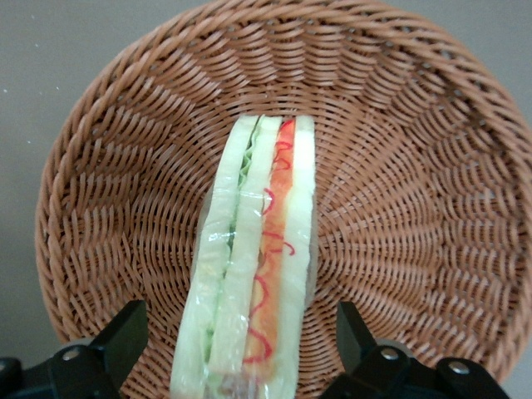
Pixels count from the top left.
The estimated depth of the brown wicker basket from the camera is 21.8 cm.
